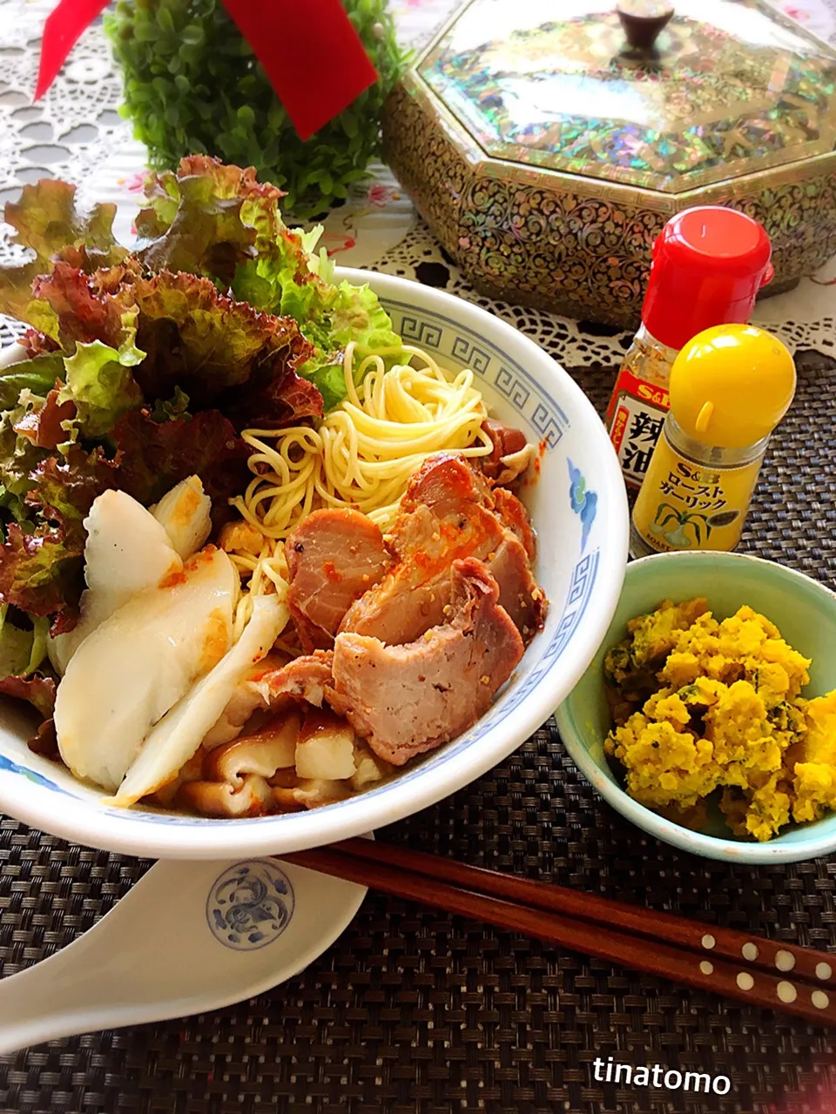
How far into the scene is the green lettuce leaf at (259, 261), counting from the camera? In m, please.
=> 0.369 m.
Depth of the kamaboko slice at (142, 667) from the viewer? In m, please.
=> 0.314 m.
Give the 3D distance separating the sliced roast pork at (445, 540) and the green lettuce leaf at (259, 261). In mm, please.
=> 111 mm.
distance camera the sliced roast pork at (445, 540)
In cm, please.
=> 33.5 cm.
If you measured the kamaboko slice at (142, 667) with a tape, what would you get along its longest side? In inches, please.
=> 2.8 in.
